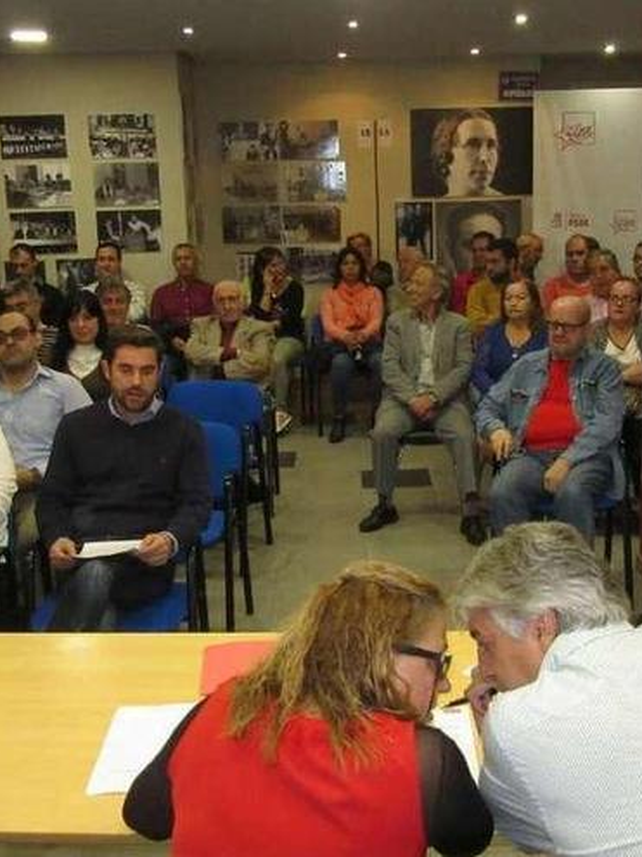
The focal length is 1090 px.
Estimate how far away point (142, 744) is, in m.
1.962
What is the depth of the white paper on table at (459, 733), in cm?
199.9
